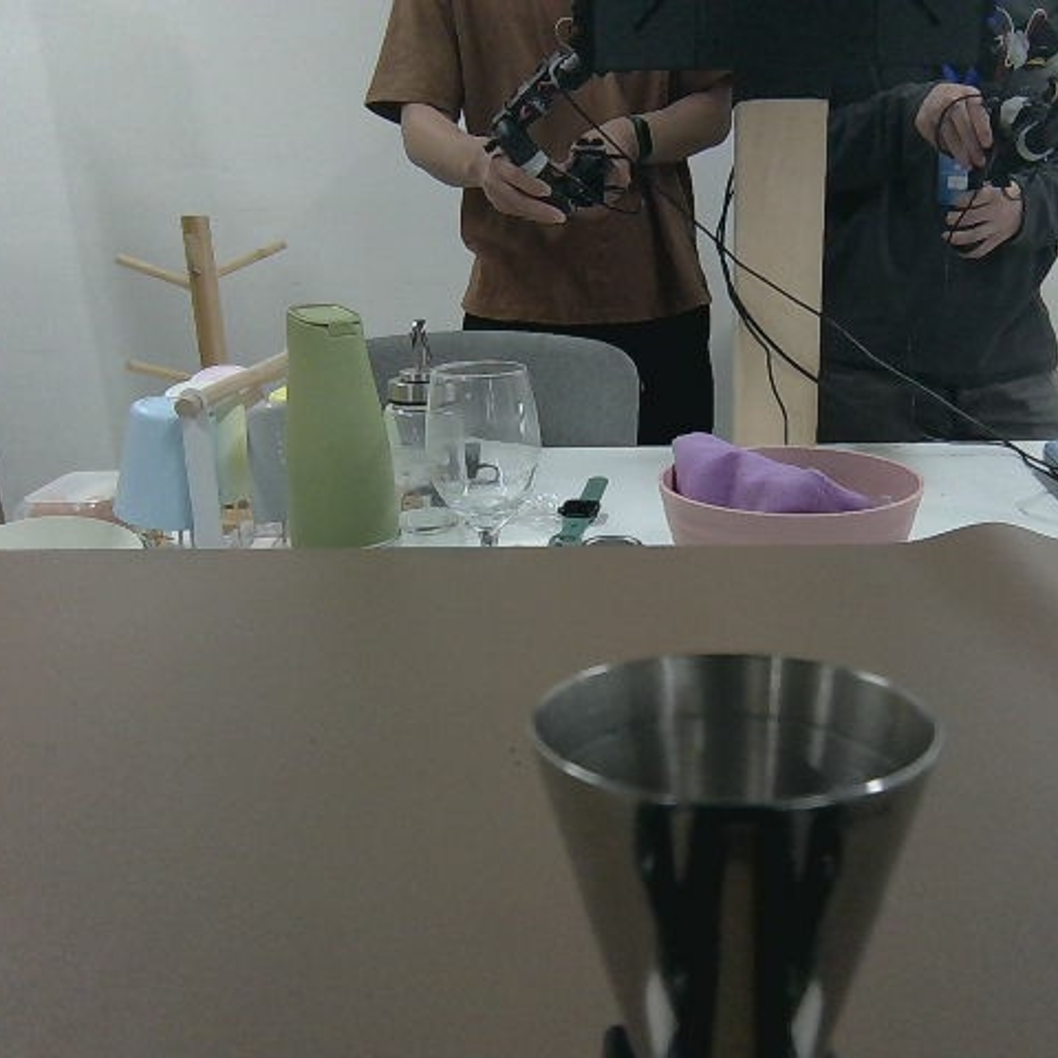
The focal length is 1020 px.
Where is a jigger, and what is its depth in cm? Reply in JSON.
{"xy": [737, 847], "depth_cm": 17.0}
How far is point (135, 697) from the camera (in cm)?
42.8
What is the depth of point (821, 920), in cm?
17.8
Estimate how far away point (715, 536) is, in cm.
70.2
